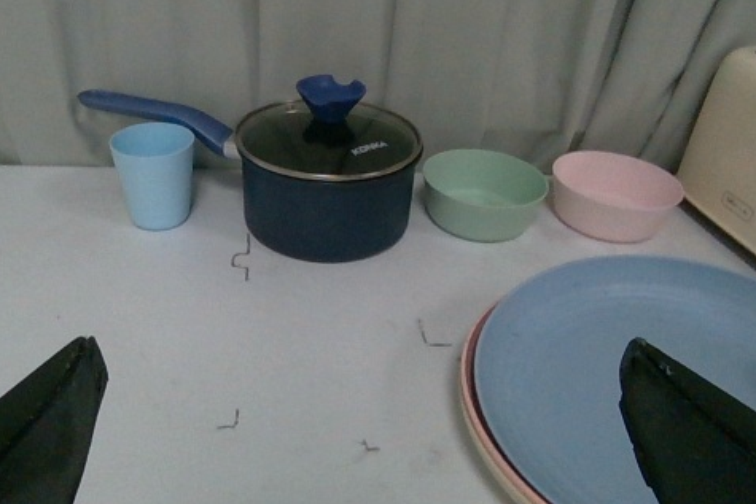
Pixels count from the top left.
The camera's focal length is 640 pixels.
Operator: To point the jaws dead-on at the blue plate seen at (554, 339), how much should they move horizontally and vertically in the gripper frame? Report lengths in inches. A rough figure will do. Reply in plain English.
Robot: Move the gripper 7 in right and 9 in down.
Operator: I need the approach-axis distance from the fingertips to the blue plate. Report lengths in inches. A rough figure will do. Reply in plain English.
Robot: 11 in.
